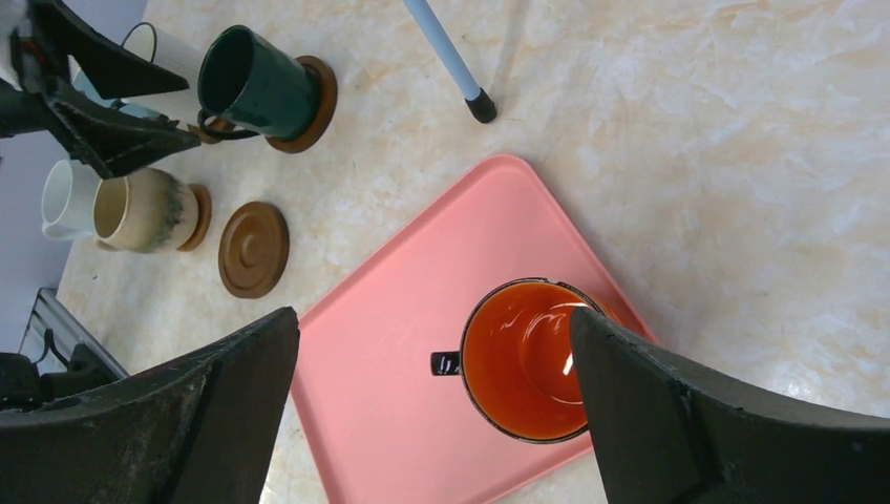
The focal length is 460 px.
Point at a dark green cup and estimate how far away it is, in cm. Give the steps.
Position in the image: (257, 88)
Endpoints: (198, 81), (317, 83)
Size in pixels = √((317 - 198)² + (83 - 81)²) = 119 px
Actual size ≈ 11.3 cm
Depth = focal length · actual size / size in pixels = 460 · 11.3 / 119 = 43.7 cm
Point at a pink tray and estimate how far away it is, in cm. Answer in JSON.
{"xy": [406, 446], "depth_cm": 37.5}
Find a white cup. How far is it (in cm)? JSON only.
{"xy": [72, 181], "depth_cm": 56.4}
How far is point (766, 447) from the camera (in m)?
0.060
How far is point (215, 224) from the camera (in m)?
0.560
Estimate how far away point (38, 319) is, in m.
0.786
